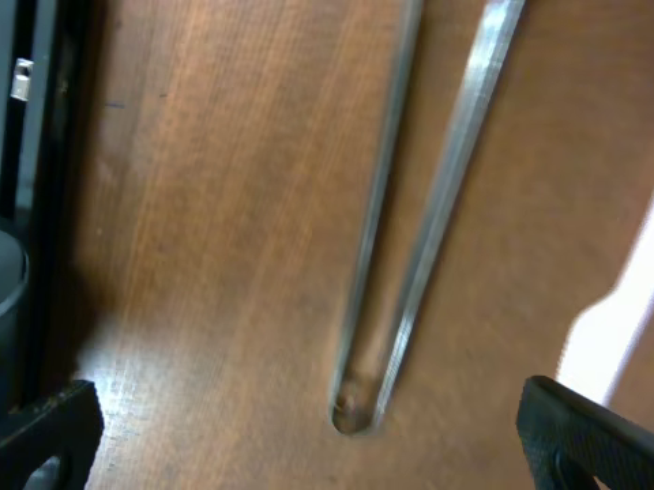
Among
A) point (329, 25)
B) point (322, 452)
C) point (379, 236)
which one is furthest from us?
point (322, 452)

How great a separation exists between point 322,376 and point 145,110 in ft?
0.440

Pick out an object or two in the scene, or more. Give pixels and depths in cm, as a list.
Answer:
- thin steel handle (440,204): 17.8 cm

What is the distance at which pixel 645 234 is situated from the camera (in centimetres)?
17.9

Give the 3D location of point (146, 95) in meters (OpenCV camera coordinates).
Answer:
(-0.070, -0.058, 0.168)

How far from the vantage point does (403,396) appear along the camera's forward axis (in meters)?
0.201

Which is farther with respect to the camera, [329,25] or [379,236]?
[379,236]

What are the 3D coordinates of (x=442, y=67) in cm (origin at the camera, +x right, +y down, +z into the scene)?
(4.2, -6.6, 16.5)

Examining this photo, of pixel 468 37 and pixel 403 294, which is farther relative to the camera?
pixel 403 294

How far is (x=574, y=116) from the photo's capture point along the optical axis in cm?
16.8

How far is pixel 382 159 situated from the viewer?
0.569ft

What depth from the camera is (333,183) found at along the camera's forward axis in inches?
6.93

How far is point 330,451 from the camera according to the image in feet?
0.687

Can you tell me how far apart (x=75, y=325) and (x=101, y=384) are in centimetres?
3.1

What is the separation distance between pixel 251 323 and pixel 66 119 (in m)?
0.110

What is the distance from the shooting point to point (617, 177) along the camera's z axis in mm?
174

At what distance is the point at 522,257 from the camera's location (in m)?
0.183

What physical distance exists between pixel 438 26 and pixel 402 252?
0.086m
